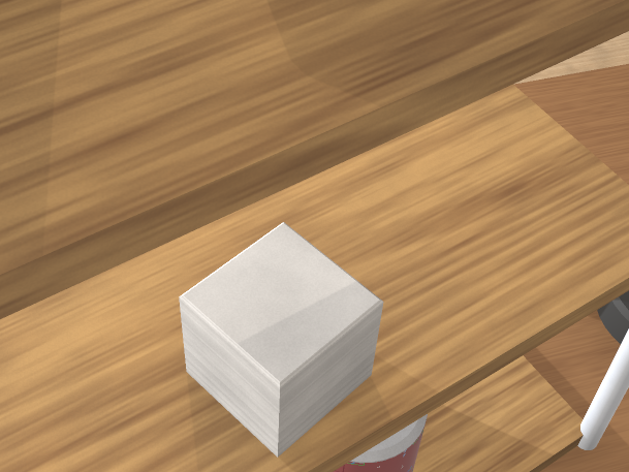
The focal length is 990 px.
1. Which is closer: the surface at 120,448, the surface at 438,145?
the surface at 120,448
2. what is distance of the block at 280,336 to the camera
~15.3 inches
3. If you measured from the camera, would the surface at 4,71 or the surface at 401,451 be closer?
the surface at 4,71
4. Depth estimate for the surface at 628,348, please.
~22.8 inches
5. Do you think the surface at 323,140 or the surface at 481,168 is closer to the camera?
the surface at 323,140
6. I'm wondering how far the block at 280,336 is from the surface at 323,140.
~5.6 inches
